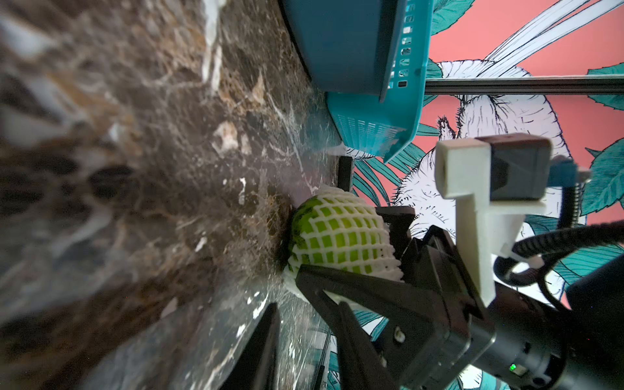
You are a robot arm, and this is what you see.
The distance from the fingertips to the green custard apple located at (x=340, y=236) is 60 mm.
